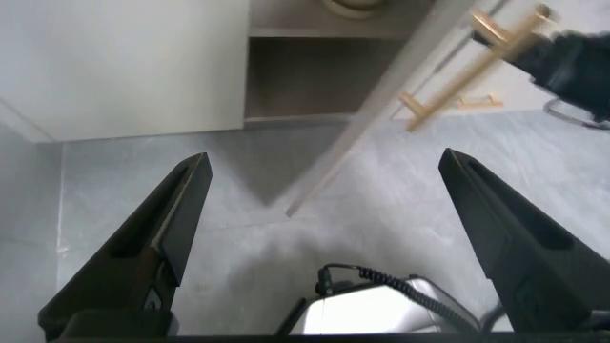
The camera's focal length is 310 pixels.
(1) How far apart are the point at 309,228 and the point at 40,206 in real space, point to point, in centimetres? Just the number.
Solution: 60.2
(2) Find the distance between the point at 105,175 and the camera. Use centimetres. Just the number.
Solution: 74.7
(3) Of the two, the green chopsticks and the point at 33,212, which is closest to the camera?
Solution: no green chopsticks in view
